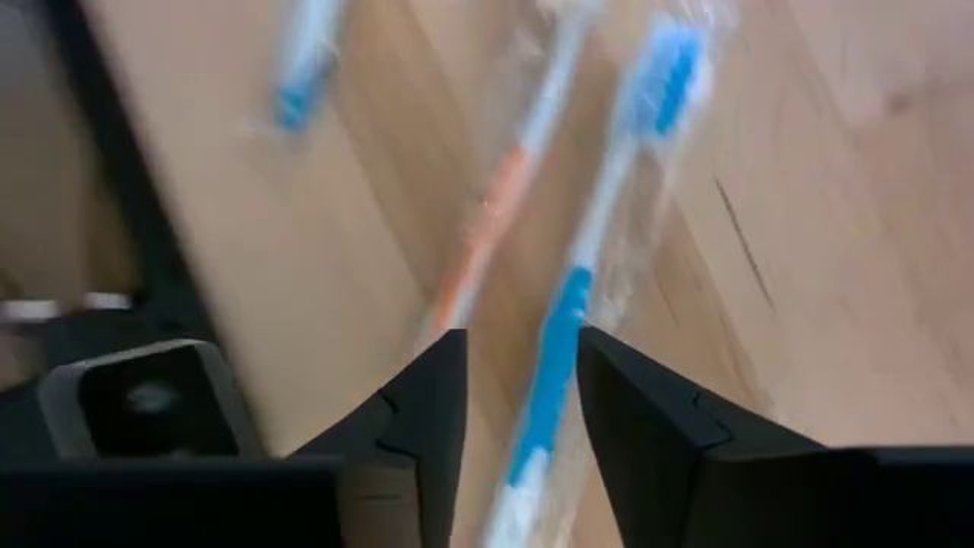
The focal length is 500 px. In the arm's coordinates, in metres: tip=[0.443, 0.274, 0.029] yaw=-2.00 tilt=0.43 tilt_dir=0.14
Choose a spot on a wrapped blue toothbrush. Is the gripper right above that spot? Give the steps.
Wrapped blue toothbrush: at (609, 215)
Going straight down, the gripper lands at: (544, 340)
Gap right in the image ≈ 0.016 m
Gap up in the image ≈ 0.033 m
Image right, in the arm's axes = (cos(yaw), sin(yaw)) = (cos(-2.00), sin(-2.00)) = (-0.416, -0.909)
Image up, in the arm's axes = (-sin(yaw), cos(yaw)) = (0.909, -0.416)
Move = gap right × image right + gap up × image up = 0.016 × (-0.416, -0.909) + 0.033 × (0.909, -0.416) = (0.023, -0.028) m
Target = tip + move = (0.443, 0.274) + (0.023, -0.028) = (0.466, 0.246) m
Length of the move = √(0.023² + (-0.028)²) = 0.036 m
Lined up (within 0.02 m)? 0.036 ≥ 0.02, so no
